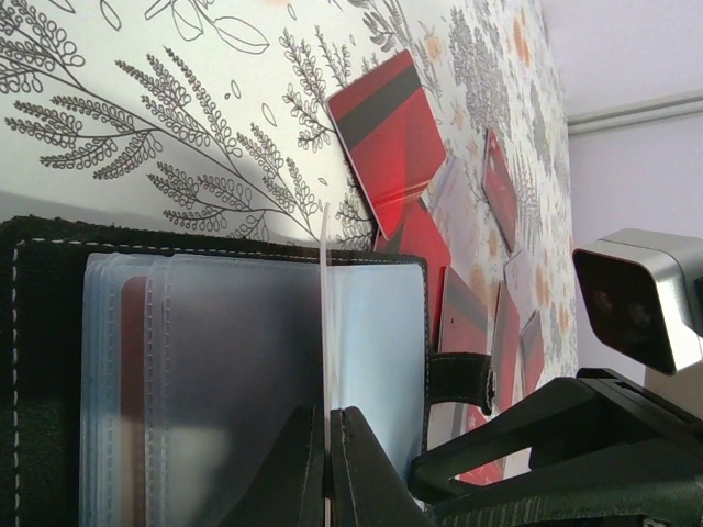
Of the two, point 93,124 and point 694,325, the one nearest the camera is point 93,124.
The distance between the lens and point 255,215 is 12.0cm.
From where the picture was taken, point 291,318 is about 10.2cm away.
